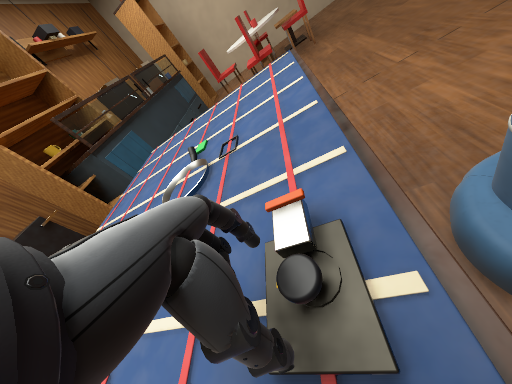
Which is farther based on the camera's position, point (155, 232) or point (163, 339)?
point (163, 339)

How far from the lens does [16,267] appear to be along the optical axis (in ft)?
0.134

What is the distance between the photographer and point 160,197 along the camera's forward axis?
60.8 cm

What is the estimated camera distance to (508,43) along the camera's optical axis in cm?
112.4

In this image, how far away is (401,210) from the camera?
19.9cm

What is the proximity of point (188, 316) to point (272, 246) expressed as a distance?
171 millimetres

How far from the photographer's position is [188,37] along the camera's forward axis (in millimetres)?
4908

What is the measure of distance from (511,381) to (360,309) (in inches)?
3.10

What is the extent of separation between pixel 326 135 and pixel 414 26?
2.505m

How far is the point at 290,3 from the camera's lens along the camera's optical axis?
14.611 feet

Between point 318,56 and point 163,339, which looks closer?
point 163,339

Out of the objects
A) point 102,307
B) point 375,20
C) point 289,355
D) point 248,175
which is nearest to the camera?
point 102,307

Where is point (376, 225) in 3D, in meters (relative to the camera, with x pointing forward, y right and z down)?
(0.196, 0.124, 0.034)

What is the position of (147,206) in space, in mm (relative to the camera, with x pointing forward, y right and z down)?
(612, -348, 47)

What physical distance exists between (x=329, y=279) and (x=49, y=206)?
359.4 cm

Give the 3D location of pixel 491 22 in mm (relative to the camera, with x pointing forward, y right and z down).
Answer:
(1299, 1604, -1155)

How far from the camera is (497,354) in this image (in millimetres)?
119

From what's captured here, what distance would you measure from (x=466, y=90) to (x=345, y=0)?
432.8cm

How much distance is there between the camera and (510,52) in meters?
1.081

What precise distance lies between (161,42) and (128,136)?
2.859 m

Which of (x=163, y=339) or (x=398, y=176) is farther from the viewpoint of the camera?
(x=398, y=176)

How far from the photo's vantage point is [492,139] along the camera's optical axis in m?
0.864

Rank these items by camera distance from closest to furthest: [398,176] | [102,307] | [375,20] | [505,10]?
[102,307] < [398,176] < [505,10] < [375,20]
